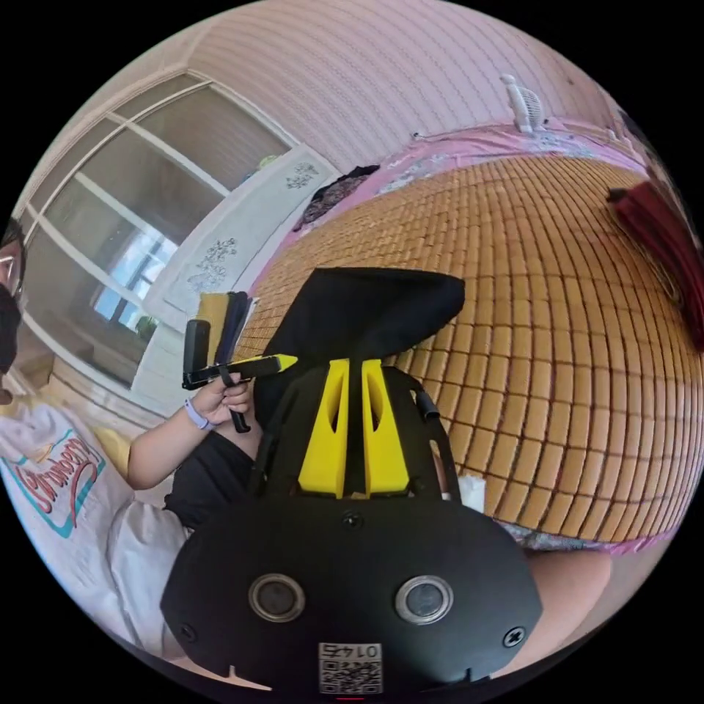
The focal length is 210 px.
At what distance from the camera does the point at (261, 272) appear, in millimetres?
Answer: 1255
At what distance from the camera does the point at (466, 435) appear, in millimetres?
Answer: 189
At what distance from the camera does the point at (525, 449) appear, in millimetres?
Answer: 145
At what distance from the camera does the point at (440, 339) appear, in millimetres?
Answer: 261
